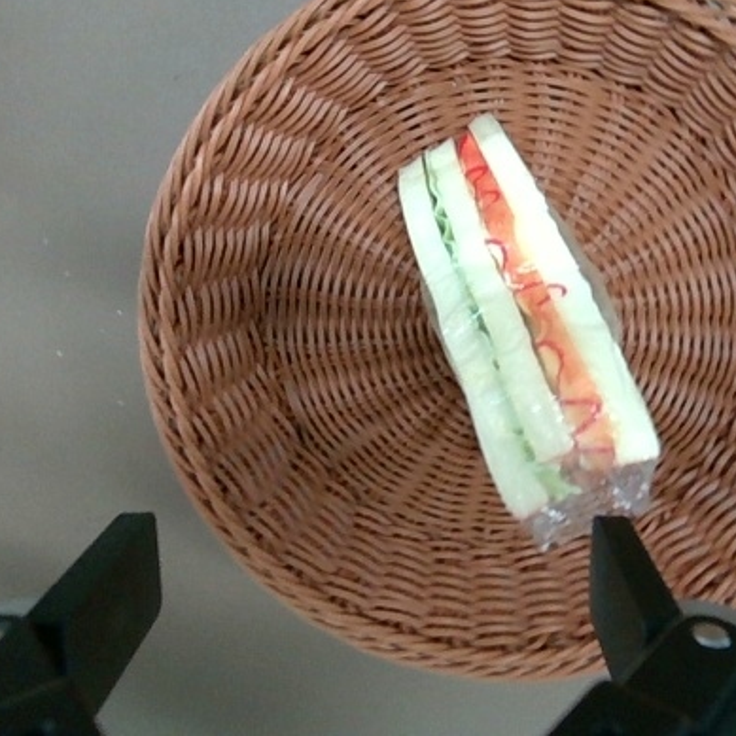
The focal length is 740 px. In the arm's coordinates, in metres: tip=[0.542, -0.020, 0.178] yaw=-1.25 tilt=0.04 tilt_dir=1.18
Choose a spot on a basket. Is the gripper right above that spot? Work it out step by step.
Basket: at (260, 398)
Going straight down, the gripper lands at: (414, 358)
Gap right in the picture ~ -0.069 m
Gap up in the picture ~ -0.017 m
Picture right, in the arm's axes = (cos(yaw), sin(yaw)) = (cos(-1.25), sin(-1.25)) = (0.315, -0.949)
Picture up, in the arm's axes = (-sin(yaw), cos(yaw)) = (0.949, 0.315)
Move = gap right * picture right + gap up * picture up = -0.069 * (0.315, -0.949) + (-0.017) * (0.949, 0.315) = (-0.038, 0.060) m
New position = tip + move = (0.542, -0.020) + (-0.038, 0.060) = (0.504, 0.040) m
Length of the move = sqrt((-0.038)**2 + 0.060**2) = 0.071 m
Lined up (within 0.02 m)? 0.071 >= 0.02, so no
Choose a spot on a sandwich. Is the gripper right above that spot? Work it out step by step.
Sandwich: at (523, 330)
Going straight down, the gripper lands at: (414, 358)
Gap right in the picture ~ 0.039 m
Gap up in the picture ~ 0.029 m
Picture right, in the arm's axes = (cos(yaw), sin(yaw)) = (cos(-1.25), sin(-1.25)) = (0.315, -0.949)
Picture up, in the arm's axes = (-sin(yaw), cos(yaw)) = (0.949, 0.315)
Move = gap right * picture right + gap up * picture up = 0.039 * (0.315, -0.949) + 0.029 * (0.949, 0.315) = (0.040, -0.028) m
New position = tip + move = (0.542, -0.020) + (0.040, -0.028) = (0.582, -0.048) m
Length of the move = sqrt(0.040**2 + (-0.028)**2) = 0.049 m
Lined up (within 0.02 m)? 0.049 >= 0.02, so no
